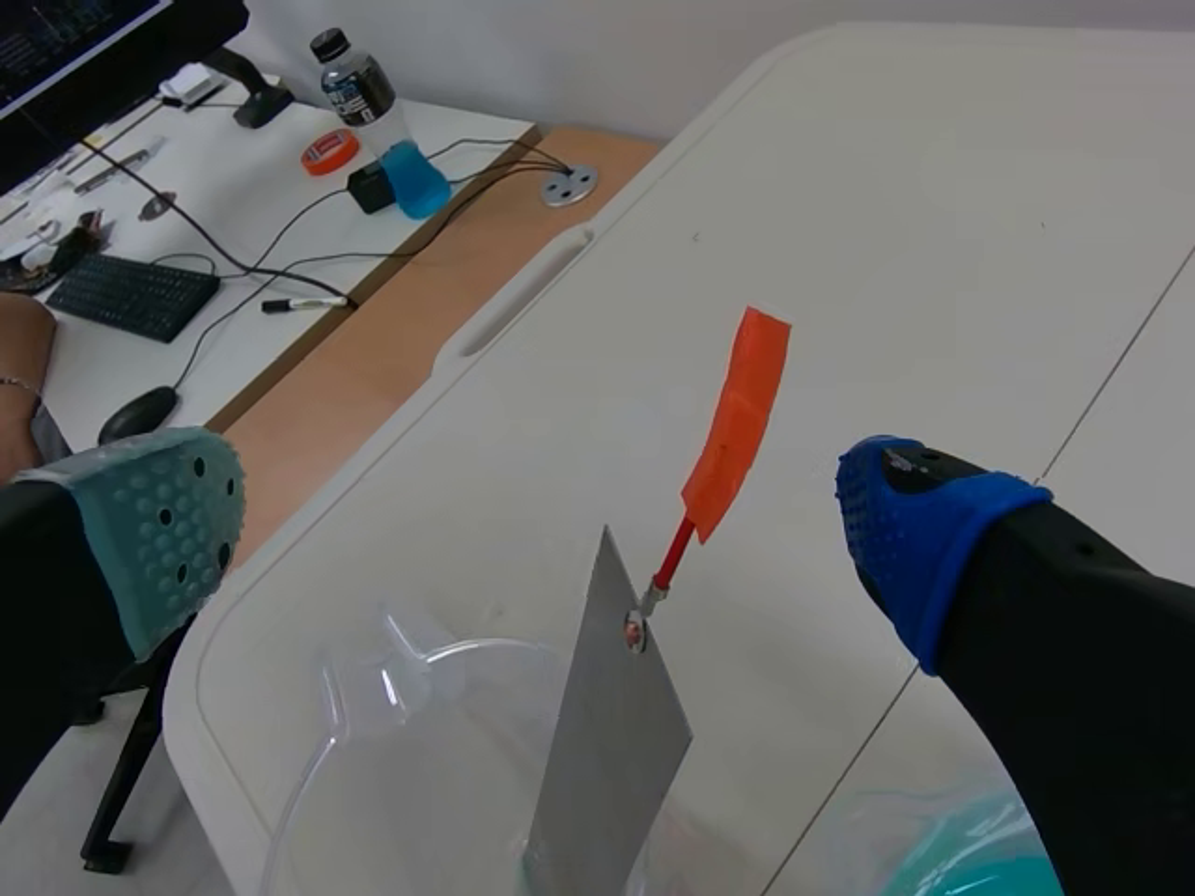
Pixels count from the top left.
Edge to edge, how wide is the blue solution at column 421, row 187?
0.058 m.
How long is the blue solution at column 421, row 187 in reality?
0.089 m.
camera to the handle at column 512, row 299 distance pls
0.420 m.
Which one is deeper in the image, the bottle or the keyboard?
The keyboard.
